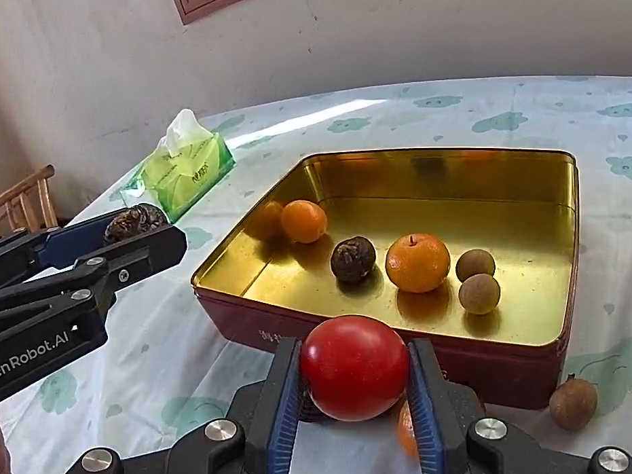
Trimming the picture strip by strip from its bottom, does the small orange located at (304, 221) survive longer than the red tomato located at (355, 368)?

Yes.

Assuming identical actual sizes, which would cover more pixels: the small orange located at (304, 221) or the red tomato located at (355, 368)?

The red tomato.

